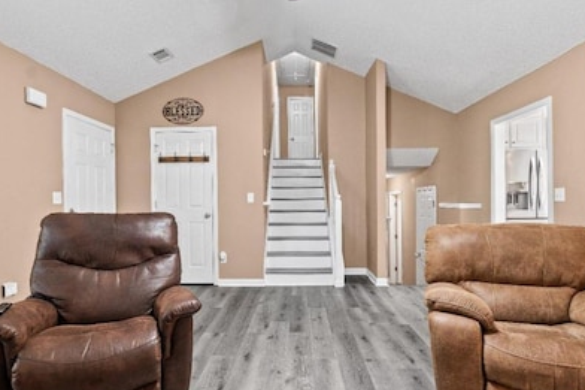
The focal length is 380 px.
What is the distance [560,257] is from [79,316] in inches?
108

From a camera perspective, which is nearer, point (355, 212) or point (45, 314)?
point (45, 314)

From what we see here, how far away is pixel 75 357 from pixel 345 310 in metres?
2.70

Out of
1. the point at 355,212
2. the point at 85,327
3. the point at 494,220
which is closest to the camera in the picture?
the point at 85,327

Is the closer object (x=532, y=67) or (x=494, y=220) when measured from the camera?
(x=532, y=67)

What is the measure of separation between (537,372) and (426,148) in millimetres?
4472

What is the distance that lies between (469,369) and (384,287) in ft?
10.5

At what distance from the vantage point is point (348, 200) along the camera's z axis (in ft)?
19.6

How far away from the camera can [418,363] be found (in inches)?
100

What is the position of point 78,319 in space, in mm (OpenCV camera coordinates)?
(-1190, 691, 2094)

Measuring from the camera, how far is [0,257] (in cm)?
318

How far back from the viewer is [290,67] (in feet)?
25.5

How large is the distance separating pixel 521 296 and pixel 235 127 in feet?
12.9

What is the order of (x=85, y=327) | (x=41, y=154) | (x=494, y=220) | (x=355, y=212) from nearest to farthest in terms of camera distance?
(x=85, y=327), (x=41, y=154), (x=494, y=220), (x=355, y=212)

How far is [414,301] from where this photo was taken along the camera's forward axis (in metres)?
4.15

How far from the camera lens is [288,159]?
8044 millimetres

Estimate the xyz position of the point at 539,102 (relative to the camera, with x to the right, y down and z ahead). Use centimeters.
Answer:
(243, -90, 367)

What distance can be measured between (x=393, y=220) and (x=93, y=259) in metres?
6.82

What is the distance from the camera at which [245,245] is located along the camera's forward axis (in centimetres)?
503

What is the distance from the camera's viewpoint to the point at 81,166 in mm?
4391

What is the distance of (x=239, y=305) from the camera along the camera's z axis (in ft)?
13.3

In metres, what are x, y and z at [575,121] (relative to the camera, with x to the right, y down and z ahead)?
(2.44, -0.63, 3.22)

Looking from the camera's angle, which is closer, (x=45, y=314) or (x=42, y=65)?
(x=45, y=314)
